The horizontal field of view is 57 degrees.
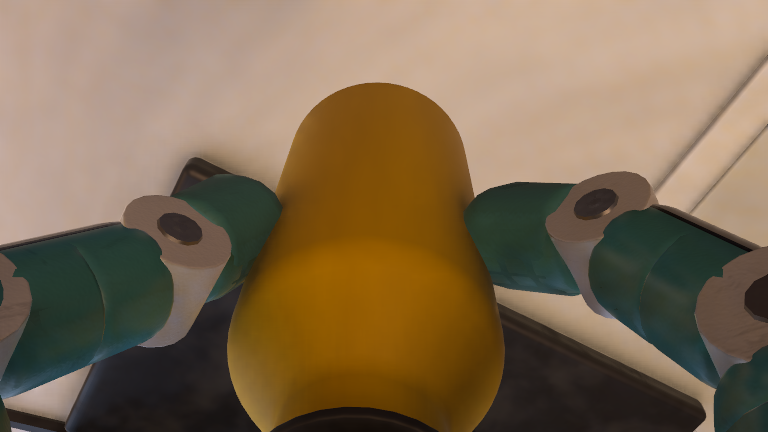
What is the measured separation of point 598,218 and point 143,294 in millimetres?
63

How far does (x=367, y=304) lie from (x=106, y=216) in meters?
0.496

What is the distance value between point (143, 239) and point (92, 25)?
433 mm

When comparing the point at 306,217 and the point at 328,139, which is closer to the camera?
the point at 306,217

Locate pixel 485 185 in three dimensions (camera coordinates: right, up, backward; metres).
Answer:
(0.075, 0.023, -0.526)

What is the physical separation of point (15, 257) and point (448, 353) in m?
0.056

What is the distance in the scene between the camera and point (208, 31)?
1.557ft

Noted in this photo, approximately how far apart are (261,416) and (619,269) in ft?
0.177

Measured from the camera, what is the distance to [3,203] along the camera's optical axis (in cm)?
54.1

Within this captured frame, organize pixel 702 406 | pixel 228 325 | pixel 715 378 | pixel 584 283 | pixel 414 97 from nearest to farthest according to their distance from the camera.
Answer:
pixel 715 378 < pixel 584 283 < pixel 414 97 < pixel 228 325 < pixel 702 406

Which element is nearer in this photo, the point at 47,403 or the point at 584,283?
the point at 584,283

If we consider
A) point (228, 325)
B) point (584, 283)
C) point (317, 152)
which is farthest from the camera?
point (228, 325)

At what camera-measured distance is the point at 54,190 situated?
53.5 centimetres

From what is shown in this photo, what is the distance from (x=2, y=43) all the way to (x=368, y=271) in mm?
477

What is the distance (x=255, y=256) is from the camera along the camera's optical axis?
115 mm

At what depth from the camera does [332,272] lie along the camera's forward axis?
0.325 feet

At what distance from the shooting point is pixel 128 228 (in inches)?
3.79

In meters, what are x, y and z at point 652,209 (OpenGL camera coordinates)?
(0.037, 0.001, -0.098)

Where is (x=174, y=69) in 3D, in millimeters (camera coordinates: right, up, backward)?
(-144, 101, -488)

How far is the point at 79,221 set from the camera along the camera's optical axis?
548 mm

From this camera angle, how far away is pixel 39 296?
79 mm

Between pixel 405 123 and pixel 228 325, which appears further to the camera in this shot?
pixel 228 325

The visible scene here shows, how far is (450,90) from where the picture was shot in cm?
49.1
